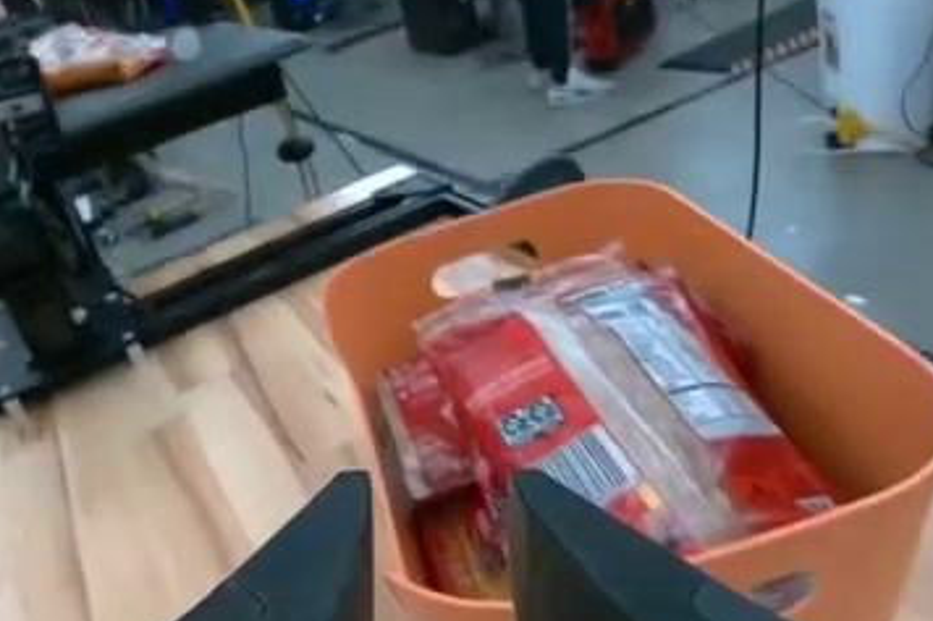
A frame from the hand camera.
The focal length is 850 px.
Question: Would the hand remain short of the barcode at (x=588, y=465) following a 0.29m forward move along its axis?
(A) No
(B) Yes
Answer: A

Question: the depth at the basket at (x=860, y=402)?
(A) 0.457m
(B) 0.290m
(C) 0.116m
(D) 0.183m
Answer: B

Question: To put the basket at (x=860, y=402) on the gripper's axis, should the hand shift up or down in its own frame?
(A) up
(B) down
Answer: B

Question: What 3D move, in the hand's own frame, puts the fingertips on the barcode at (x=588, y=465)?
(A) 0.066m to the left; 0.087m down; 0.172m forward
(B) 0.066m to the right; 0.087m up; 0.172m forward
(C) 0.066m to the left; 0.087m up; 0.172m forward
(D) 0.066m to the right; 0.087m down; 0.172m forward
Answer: D

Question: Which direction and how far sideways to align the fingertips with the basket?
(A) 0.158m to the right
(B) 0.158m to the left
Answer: A

